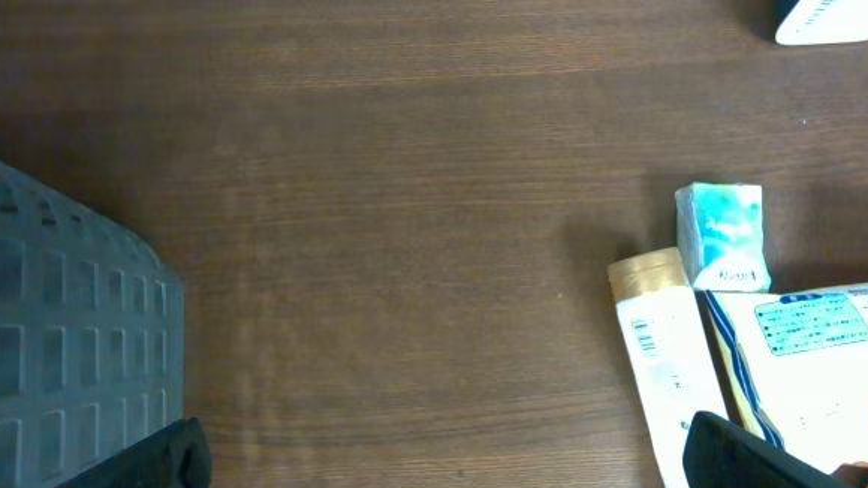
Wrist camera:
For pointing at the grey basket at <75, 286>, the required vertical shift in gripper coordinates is down.
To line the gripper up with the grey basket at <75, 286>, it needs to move 18 centimeters left.
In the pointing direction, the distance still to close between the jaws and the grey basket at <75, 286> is 13 centimeters.
